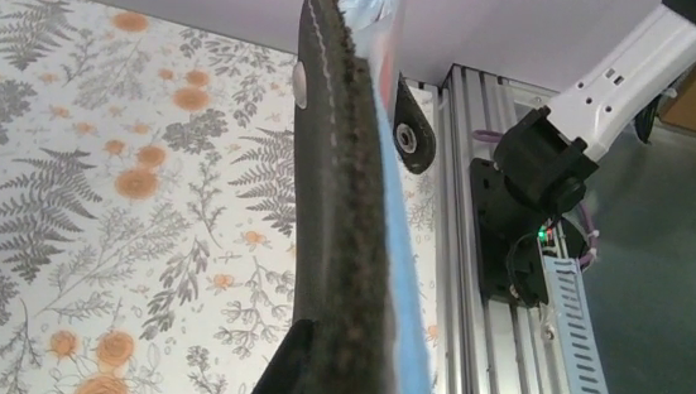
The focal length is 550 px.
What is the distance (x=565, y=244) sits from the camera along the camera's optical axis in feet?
2.085

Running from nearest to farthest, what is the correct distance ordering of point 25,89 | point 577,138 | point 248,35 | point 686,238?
point 577,138 → point 25,89 → point 686,238 → point 248,35

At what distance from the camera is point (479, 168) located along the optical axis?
0.678m

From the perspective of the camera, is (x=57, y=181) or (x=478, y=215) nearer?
(x=57, y=181)

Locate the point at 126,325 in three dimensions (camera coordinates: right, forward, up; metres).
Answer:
(-0.182, 0.451, -0.105)

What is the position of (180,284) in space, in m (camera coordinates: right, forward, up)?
(-0.149, 0.487, -0.077)

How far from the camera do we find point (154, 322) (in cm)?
45.9

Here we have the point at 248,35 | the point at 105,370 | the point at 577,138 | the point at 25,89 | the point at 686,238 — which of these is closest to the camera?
the point at 105,370

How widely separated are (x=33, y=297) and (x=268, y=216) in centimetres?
22.0

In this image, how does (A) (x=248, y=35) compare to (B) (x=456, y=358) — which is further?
(A) (x=248, y=35)

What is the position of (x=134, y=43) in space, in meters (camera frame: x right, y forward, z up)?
(-0.278, 0.687, 0.199)

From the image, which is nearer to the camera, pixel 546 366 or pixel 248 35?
pixel 546 366

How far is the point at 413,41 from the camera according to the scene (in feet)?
2.661

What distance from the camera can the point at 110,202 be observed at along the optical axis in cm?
52.2

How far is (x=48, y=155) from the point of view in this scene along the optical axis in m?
0.537

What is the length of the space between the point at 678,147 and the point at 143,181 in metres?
0.770

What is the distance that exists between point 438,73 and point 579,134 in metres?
0.386

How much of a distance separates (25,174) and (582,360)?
56.5 centimetres

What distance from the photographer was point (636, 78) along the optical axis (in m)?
0.471

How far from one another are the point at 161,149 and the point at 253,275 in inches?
7.17

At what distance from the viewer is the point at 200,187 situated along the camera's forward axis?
56.3cm

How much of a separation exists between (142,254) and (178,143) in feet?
0.488

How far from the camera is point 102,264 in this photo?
0.479 m
